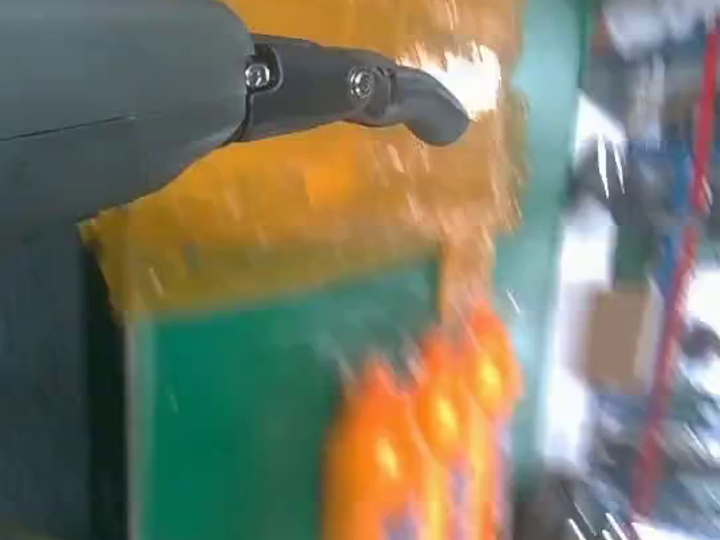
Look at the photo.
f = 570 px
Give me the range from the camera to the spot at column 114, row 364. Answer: ~26.9 cm
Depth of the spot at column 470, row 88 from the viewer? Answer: ~52.3 cm
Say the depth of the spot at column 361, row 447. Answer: ~38.3 cm
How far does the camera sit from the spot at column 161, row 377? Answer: ~28.1 cm
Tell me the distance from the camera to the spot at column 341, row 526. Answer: ~38.4 cm
